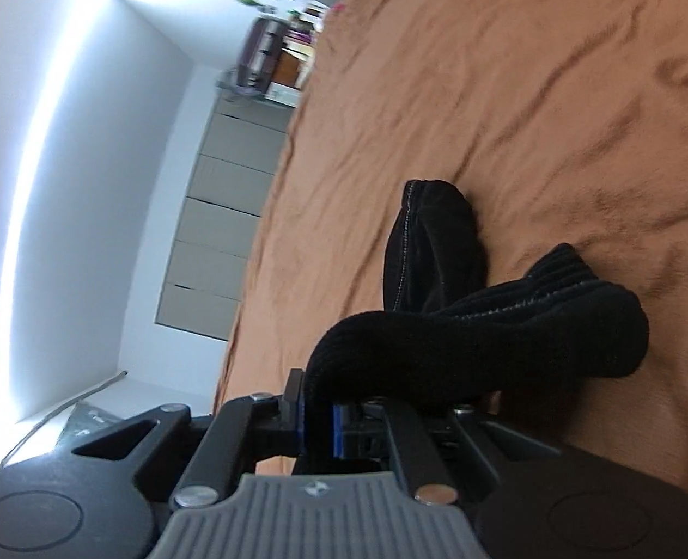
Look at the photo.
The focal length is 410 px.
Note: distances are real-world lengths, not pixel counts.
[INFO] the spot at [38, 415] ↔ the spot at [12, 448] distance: 2.0 ft
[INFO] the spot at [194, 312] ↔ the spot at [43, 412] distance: 6.2 ft
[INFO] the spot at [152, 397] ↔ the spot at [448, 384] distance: 14.3 ft
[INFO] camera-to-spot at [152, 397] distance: 12.4 ft
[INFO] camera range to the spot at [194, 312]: 13.0 ft
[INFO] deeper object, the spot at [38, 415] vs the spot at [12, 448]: the spot at [38, 415]
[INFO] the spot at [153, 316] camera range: 12.7 ft
